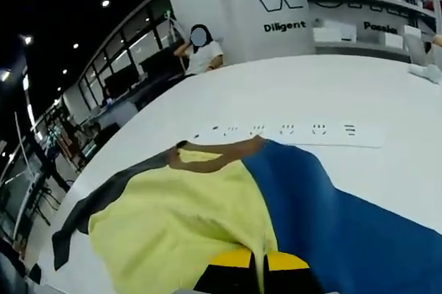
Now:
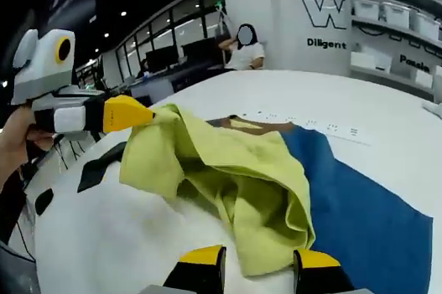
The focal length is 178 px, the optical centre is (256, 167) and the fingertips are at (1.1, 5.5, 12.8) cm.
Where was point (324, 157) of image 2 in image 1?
[317, 190]
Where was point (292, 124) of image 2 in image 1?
[260, 139]
